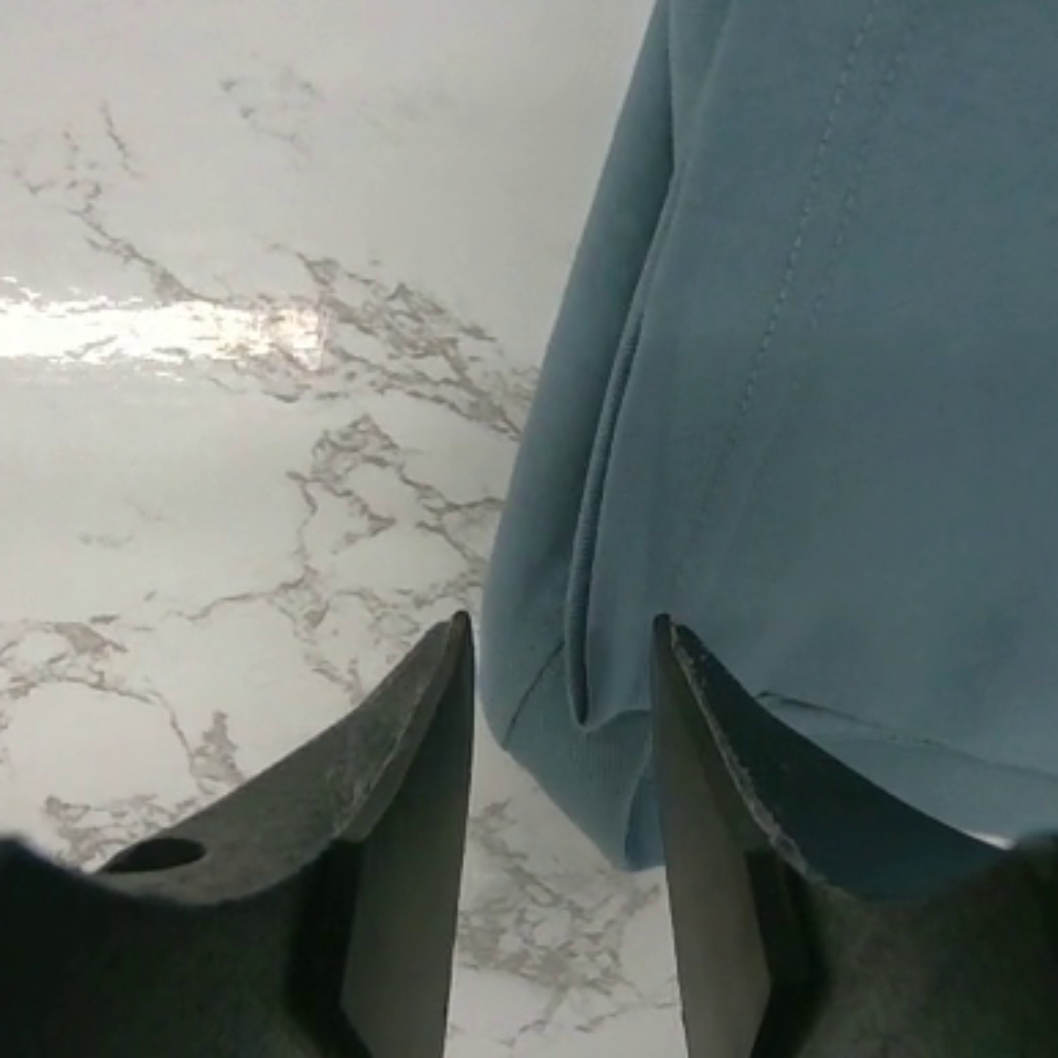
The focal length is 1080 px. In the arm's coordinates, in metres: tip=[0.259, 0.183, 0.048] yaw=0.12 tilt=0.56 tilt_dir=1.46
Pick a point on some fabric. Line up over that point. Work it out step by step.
Fabric: at (1001, 371)
Going straight down, the gripper lands at: (539, 596)
Gap right in the image: about 0.078 m
Gap up in the image: about 0.033 m
Image right, in the arm's axes = (cos(yaw), sin(yaw)) = (cos(0.12), sin(0.12)) = (0.993, 0.120)
Image up, in the arm's axes = (-sin(yaw), cos(yaw)) = (-0.120, 0.993)
Move = gap right * image right + gap up * image up = 0.078 * (0.993, 0.120) + 0.033 * (-0.120, 0.993) = (0.073, 0.042) m
Target = tip + move = (0.259, 0.183) + (0.073, 0.042) = (0.332, 0.225) m
Length of the move = sqrt(0.073^2 + 0.042^2) = 0.084 m
Lined up before moving (within 0.02 m)? 0.084 >= 0.02, so no
